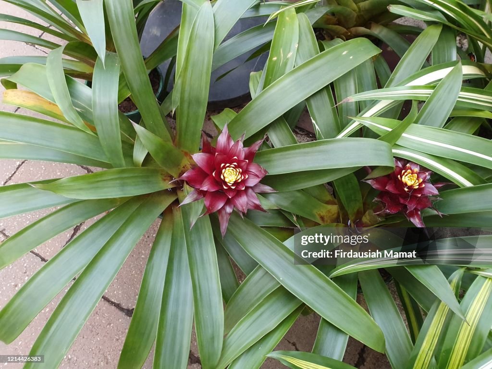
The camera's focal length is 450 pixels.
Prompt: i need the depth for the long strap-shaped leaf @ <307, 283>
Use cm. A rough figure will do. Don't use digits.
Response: Fifty-eight centimetres.

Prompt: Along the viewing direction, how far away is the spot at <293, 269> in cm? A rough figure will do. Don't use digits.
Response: Fifty-nine centimetres.

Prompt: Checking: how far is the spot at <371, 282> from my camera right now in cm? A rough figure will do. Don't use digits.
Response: Sixty-five centimetres.

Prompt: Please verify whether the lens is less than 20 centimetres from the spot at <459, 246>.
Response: Nope.

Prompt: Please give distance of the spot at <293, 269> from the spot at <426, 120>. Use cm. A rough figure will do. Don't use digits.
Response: Twenty-nine centimetres.

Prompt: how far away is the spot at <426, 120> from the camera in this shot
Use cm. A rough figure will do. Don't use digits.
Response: Sixty-three centimetres.

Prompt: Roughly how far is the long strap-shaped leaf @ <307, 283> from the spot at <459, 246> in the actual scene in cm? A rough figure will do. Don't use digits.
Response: Twenty-two centimetres.

